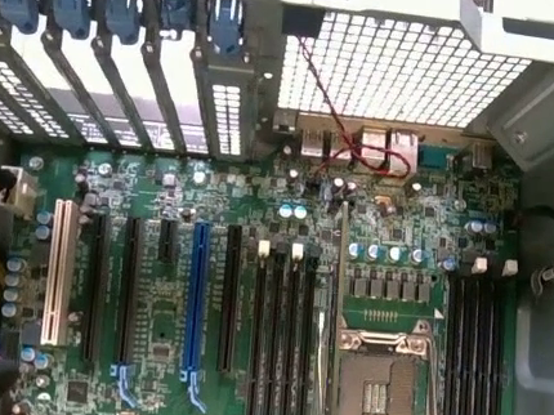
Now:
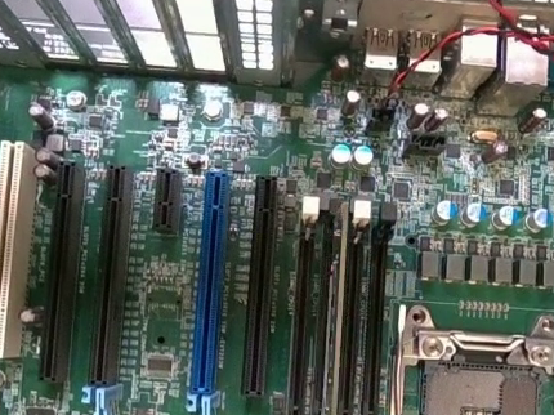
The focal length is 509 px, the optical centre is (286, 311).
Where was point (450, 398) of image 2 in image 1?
[357, 375]
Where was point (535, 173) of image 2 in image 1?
[416, 224]
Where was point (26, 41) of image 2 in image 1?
[74, 133]
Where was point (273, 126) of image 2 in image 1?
[240, 190]
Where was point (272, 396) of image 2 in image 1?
[237, 373]
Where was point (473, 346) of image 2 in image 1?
[372, 340]
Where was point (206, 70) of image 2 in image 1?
[195, 152]
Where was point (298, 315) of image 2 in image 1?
[255, 318]
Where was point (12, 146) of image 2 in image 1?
[63, 203]
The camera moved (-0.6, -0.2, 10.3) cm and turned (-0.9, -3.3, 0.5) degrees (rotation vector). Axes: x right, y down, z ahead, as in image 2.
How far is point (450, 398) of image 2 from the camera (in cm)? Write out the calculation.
Same point in image 1: (357, 375)
Lens distortion: small
With the camera's turn undone = (357, 375) rotated by (0.9, 3.3, -0.5) degrees = (388, 367)
Disparity in x = 388 - 450 = -62 px
Pixels from centre = 388 - 286 = 102 px
Depth = (focal length · move right - pixels from centre · move ahead) / disparity = (509 · (-0.6) - 102 · 10.3) / (-62) = (-305.4 - 1050.6) / (-62) = -1356 / (-62) = 21.9 cm
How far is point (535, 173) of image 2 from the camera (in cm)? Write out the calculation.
Same point in image 1: (416, 224)
Lens distortion: small
With the camera's turn undone = (416, 224) rotated by (0.9, 3.3, -0.5) degrees = (447, 213)
Disparity in x = 447 - 535 = -88 px
Pixels from centre = 447 - 286 = 161 px
Depth = (focal length · move right - pixels from centre · move ahead) / disparity = (509 · (-0.6) - 161 · 10.3) / (-88) = (-305.4 - 1658.3) / (-88) = -1963.7 / (-88) = 22.3 cm
